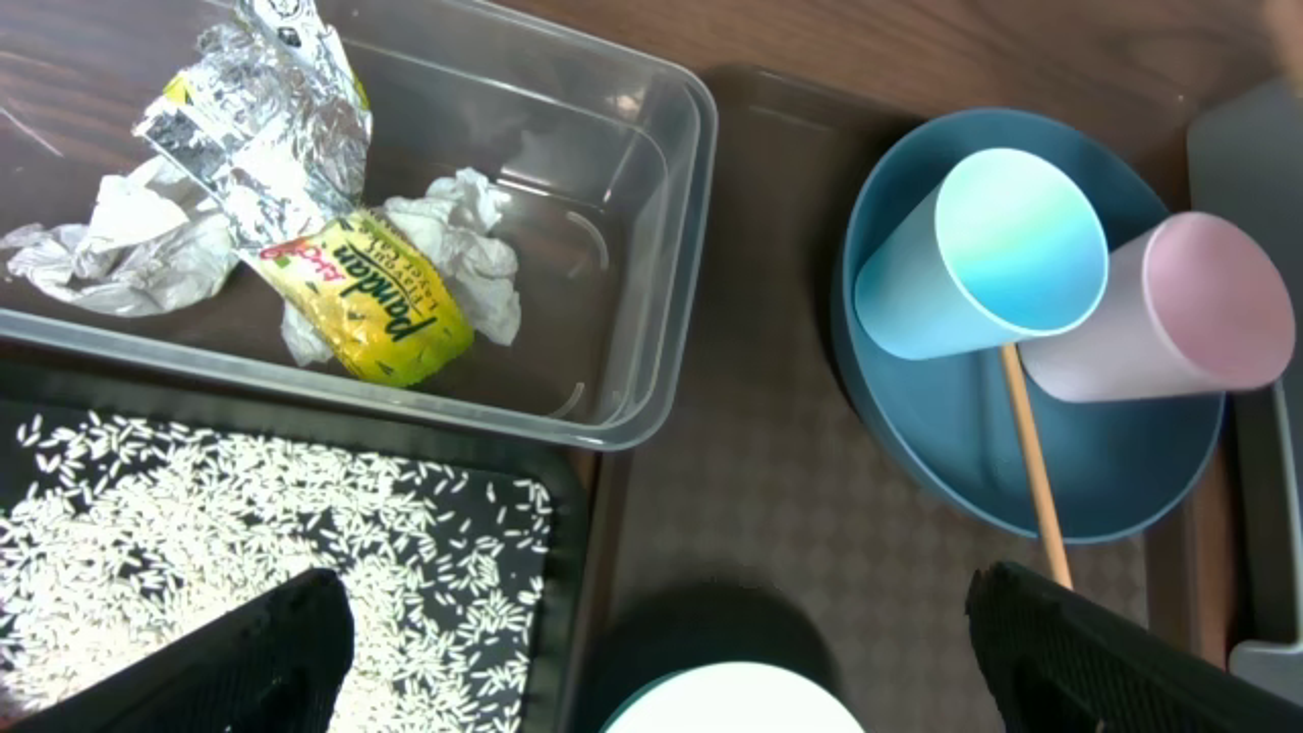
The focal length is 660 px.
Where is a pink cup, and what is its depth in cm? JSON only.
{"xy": [1187, 332], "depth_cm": 26.8}
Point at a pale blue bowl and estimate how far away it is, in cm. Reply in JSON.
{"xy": [1128, 448], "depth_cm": 31.7}
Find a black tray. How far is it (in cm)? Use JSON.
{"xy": [43, 385], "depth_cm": 23.7}
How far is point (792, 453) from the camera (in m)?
0.30
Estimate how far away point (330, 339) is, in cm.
24.7
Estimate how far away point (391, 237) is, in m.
0.23
